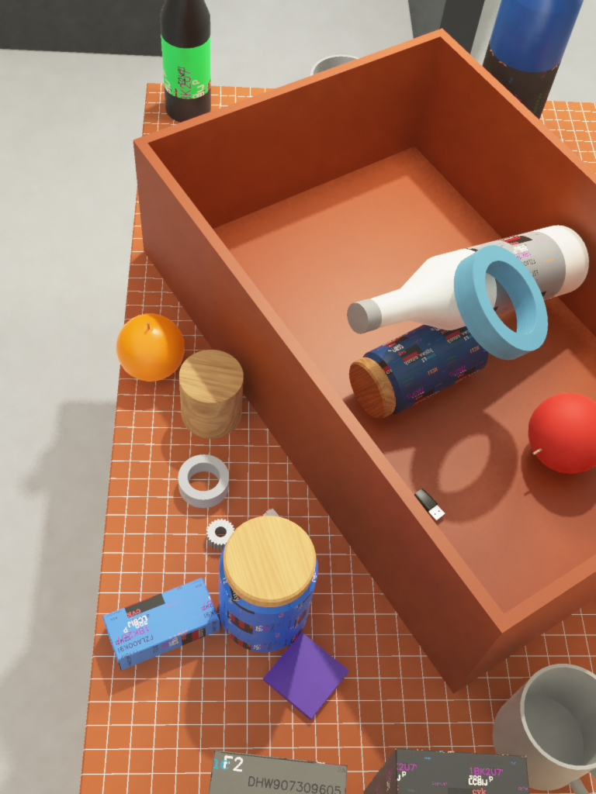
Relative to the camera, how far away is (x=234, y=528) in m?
0.91

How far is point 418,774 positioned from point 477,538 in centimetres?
31.9

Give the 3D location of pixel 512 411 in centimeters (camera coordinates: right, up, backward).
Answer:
(23.2, -1.6, -100.7)

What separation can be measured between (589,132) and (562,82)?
1.12 metres

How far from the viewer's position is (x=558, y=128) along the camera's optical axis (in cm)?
126.4

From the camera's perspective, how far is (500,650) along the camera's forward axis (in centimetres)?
78.3

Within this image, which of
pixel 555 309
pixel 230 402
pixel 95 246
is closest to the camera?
pixel 230 402

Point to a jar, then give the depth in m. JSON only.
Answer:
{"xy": [266, 583], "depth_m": 0.751}

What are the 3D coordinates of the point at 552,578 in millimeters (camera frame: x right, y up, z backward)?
(248, -177, -906)

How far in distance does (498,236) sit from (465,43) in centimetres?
109.3

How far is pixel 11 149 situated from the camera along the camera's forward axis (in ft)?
6.62

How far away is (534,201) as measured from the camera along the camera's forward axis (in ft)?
3.48

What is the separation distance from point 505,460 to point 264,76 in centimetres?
151.4

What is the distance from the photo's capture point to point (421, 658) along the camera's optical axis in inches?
33.73

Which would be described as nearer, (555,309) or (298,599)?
(298,599)

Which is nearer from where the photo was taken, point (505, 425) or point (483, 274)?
point (483, 274)

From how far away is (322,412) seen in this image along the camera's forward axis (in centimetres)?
82.1

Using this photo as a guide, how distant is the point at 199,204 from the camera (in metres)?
1.07
